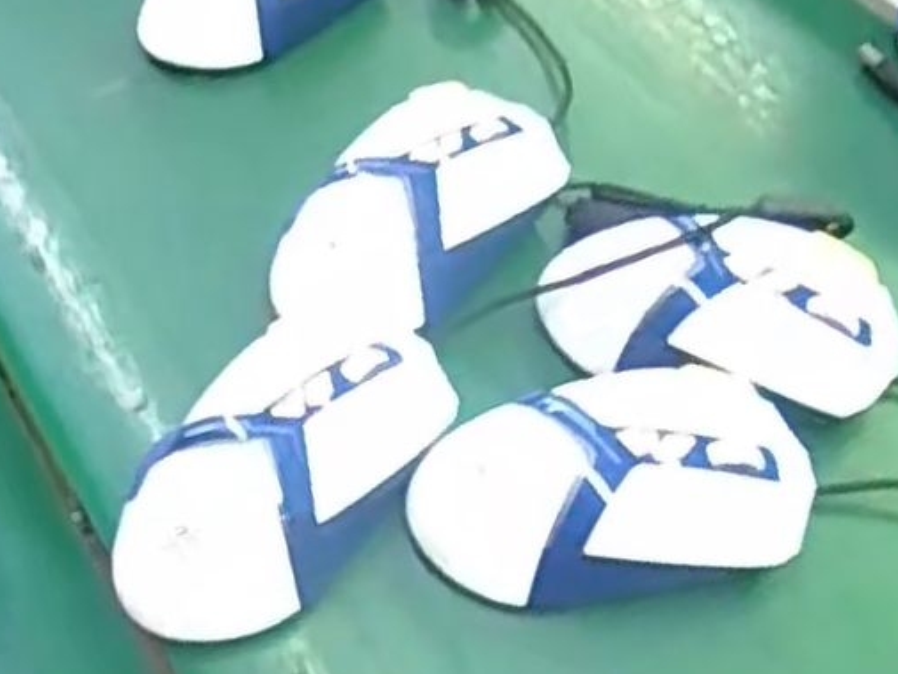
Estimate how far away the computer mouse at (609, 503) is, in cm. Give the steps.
Opposite edges: (407, 529), (806, 449)
Physical size: about 12.6 cm
Size in the image = sqrt((806 - 407)^2 + (529 - 449)^2) = 407 px
Focal length: about 1240 px
Depth = focal length * physical size / size in the image = 1240 * 12.6 / 407 = 38.4 cm
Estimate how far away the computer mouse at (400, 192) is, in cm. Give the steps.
Opposite edges: (489, 91), (279, 318)
Physical size: about 11.4 cm
Size in the image = sqrt((489 - 279)^2 + (318 - 91)^2) = 309 px
Depth = focal length * physical size / size in the image = 1240 * 11.4 / 309 = 45.7 cm
